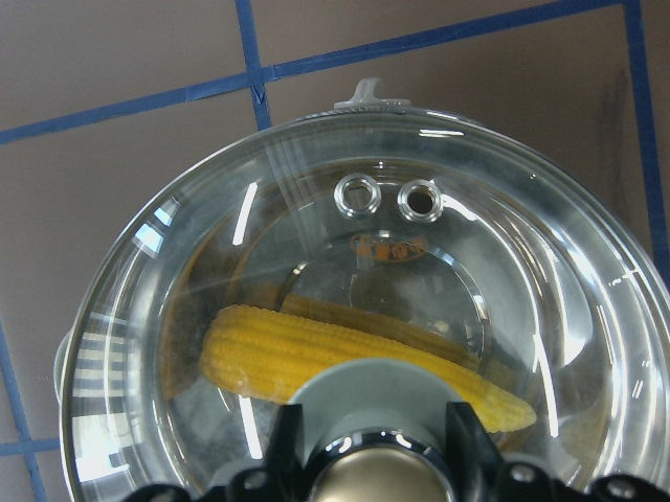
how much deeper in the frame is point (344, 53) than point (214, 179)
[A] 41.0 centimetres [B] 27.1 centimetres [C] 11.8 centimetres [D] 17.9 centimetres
C
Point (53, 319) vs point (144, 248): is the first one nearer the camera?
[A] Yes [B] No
B
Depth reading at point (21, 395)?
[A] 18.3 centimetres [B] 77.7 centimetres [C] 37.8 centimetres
C
